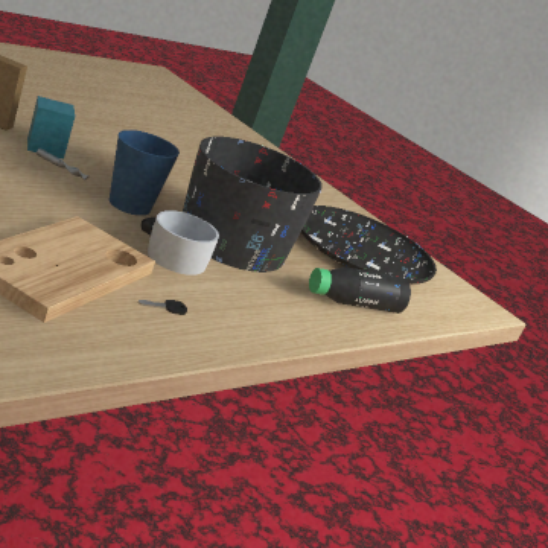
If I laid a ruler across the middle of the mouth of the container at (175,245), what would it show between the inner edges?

roughly 2.7 inches

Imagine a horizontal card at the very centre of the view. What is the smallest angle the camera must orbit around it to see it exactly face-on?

roughly 66°

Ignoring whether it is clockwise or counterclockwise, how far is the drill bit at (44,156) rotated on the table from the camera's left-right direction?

roughly 25°

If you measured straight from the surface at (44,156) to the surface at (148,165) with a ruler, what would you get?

roughly 6.8 inches

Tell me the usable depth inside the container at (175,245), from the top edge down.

roughly 1.4 inches

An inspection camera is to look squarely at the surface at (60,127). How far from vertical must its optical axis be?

roughly 90°

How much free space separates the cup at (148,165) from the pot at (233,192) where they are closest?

roughly 0.8 inches

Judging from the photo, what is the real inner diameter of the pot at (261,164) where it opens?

roughly 5.9 inches

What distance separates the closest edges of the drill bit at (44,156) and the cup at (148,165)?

roughly 1.6 inches

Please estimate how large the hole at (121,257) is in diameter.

roughly 1.4 inches

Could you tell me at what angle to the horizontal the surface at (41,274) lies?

roughly 0°

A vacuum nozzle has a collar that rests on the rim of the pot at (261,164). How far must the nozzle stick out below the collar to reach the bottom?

roughly 4.0 inches

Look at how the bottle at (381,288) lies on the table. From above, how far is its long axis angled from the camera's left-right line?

roughly 19°

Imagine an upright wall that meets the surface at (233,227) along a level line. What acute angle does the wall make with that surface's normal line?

roughly 85°

